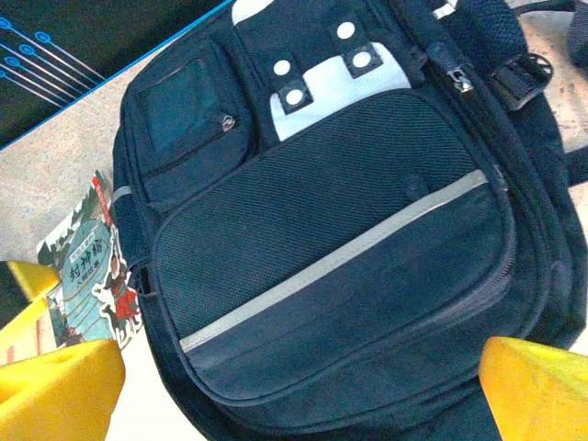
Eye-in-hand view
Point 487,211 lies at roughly 19.1 centimeters from the camera.
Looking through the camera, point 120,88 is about 53.1 centimeters away.
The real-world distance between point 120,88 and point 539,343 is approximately 58.2 centimeters.
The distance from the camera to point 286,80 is 30.6 centimeters.
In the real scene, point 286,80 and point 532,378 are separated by 28.4 centimeters, point to point.
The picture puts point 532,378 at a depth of 7.4 centimeters.
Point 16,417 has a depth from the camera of 6.0 centimeters.
